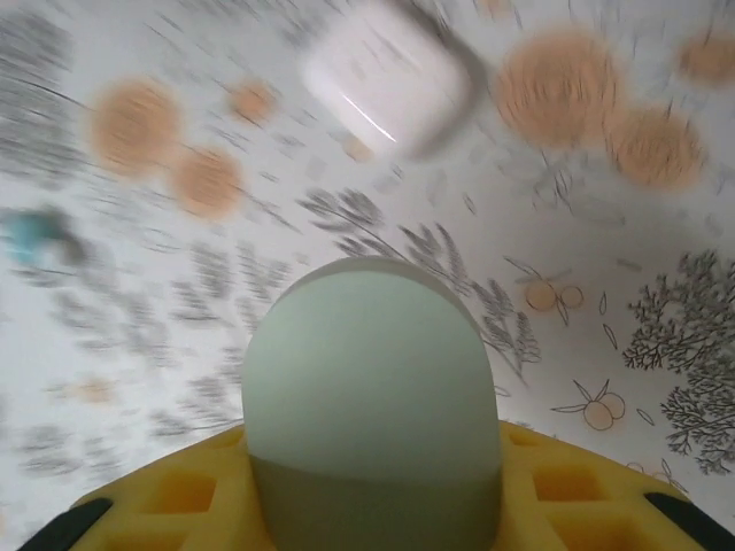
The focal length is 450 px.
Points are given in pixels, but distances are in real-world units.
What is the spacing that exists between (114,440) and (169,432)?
2.5cm

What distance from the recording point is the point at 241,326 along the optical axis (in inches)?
7.05

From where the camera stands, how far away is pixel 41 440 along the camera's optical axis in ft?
0.614

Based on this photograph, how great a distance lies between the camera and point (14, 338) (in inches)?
7.53

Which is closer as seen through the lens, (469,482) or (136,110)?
(469,482)

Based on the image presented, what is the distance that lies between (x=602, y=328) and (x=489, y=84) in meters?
0.101

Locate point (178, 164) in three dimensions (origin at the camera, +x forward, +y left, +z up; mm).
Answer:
(186, 80, 46)

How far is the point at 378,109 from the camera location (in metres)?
0.156

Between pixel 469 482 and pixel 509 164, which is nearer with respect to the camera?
pixel 469 482

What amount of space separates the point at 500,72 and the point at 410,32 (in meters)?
0.040

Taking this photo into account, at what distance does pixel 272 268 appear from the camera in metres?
0.179

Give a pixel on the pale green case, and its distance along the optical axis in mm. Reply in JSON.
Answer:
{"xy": [373, 390], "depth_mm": 68}

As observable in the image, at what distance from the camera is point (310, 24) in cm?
18.2

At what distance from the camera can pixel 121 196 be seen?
0.618 ft

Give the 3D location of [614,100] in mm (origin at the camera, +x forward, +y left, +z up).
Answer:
(166, -91, 65)

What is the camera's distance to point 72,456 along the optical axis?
0.185 metres

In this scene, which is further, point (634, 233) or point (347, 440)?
point (634, 233)

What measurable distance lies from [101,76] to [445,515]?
0.217m
